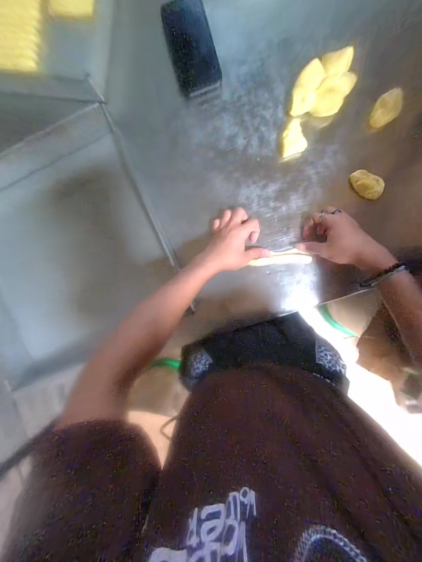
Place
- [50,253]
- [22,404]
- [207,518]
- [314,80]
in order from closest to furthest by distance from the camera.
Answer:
[207,518] → [314,80] → [22,404] → [50,253]

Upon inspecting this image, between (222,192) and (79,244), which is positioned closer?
(222,192)

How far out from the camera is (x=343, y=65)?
365 millimetres

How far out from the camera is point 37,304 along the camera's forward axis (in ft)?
1.739

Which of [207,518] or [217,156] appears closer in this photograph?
[207,518]

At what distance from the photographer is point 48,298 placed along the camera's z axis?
1.833ft

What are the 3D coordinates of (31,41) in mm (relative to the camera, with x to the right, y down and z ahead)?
(-362, -484, 421)

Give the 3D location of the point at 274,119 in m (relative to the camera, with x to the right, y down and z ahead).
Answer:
(0.121, -0.307, 0.397)

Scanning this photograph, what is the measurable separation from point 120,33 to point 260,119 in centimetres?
31.1

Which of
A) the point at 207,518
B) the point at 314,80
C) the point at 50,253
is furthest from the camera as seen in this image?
the point at 50,253

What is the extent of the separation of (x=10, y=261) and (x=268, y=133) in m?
0.602

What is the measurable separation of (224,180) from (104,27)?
0.345 metres

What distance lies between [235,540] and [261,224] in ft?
1.329

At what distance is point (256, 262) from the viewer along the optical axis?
404 mm

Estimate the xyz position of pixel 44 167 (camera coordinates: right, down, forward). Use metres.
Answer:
(-0.381, -0.260, 0.478)

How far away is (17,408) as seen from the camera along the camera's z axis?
0.452 m

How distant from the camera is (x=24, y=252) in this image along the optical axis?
489 mm

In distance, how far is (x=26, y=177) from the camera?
45.7cm

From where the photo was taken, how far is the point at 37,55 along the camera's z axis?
42.1cm

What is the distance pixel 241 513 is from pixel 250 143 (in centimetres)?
50.3

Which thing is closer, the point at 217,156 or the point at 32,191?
the point at 217,156

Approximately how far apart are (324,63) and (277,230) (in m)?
0.297

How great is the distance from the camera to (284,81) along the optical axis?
15.47 inches
